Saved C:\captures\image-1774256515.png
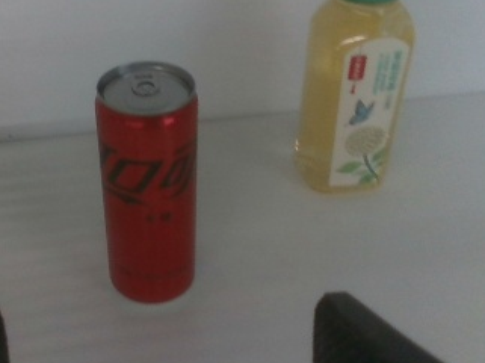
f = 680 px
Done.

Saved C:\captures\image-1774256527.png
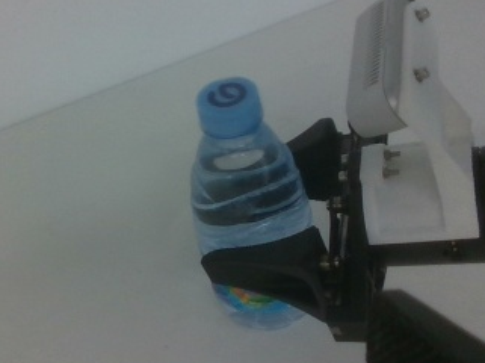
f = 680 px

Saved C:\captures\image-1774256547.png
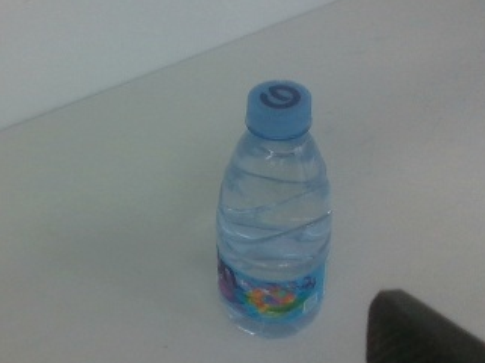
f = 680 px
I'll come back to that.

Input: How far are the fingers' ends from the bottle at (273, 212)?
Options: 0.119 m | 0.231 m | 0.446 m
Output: 0.231 m
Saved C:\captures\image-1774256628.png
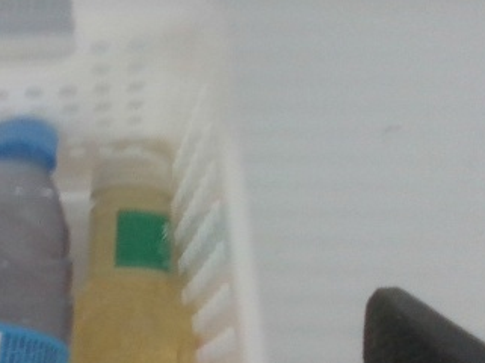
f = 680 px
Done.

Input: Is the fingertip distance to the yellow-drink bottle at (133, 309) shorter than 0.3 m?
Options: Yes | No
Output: Yes
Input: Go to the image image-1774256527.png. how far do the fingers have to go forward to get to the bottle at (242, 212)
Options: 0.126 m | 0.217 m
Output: 0.217 m
